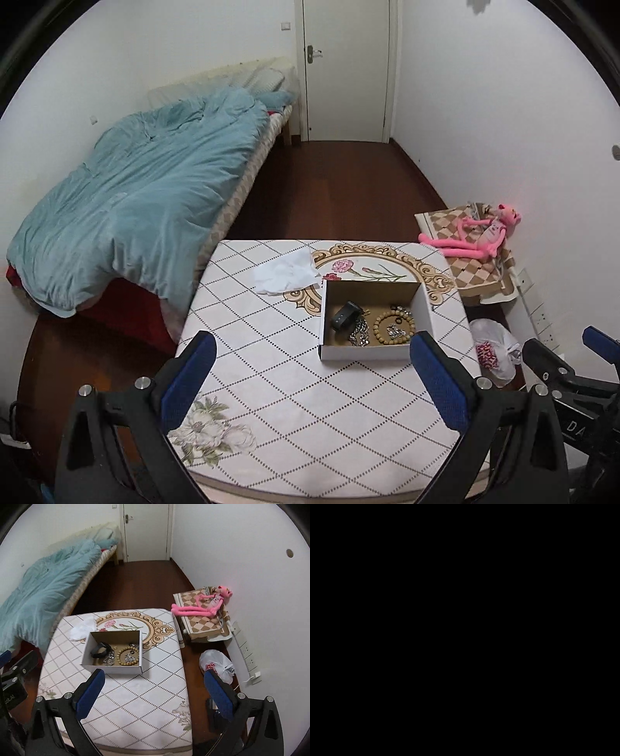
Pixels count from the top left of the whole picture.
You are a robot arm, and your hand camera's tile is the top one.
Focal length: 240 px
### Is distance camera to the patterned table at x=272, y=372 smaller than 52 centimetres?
yes

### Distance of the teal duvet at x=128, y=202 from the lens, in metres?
approx. 0.413 metres

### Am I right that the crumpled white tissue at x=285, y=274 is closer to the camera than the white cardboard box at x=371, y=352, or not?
no

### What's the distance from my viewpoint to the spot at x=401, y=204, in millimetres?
approx. 1439 millimetres

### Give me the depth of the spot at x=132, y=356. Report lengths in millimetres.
approx. 763 millimetres

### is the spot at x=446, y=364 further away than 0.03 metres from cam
yes

